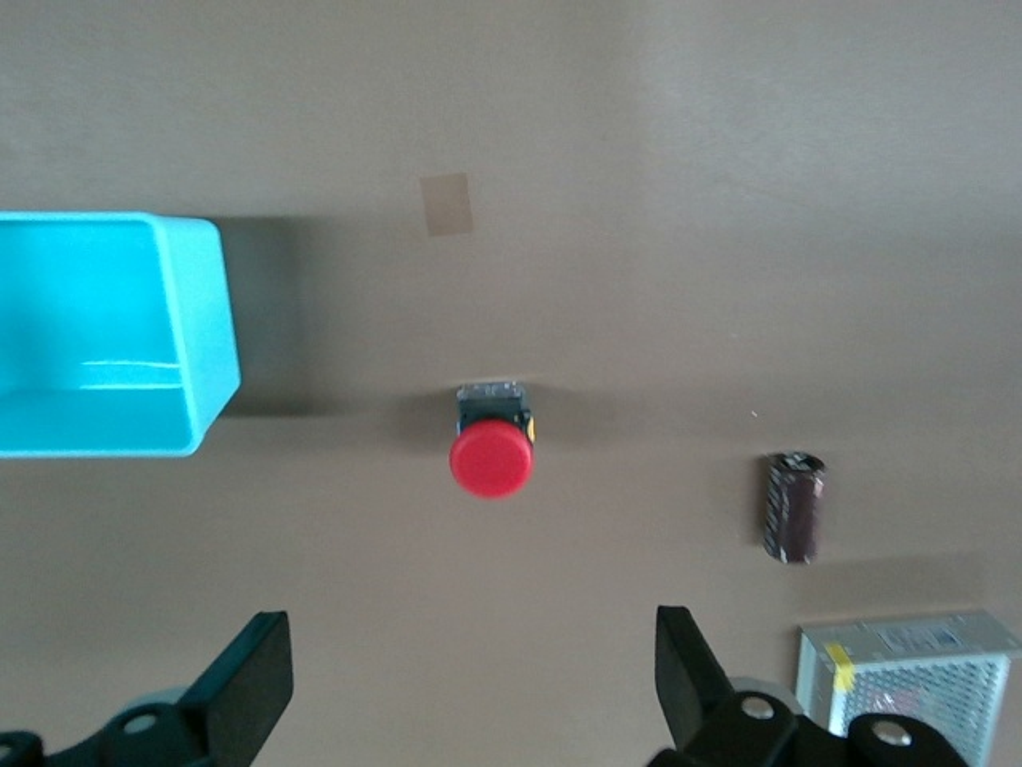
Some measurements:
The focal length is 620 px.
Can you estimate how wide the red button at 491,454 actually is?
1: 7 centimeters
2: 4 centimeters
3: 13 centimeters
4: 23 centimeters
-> 2
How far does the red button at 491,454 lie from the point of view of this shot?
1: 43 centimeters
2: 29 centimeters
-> 2
